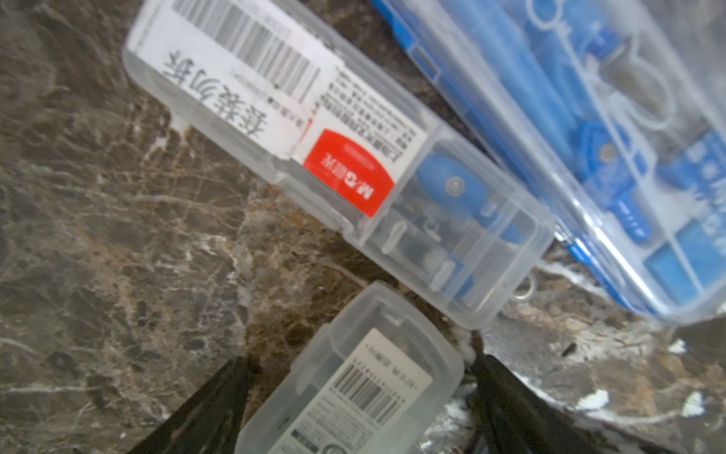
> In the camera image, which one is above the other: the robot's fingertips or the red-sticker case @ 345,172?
the red-sticker case @ 345,172
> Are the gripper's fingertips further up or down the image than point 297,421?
up
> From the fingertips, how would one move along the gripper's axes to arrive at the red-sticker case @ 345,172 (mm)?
4 left, 69 up, 6 forward
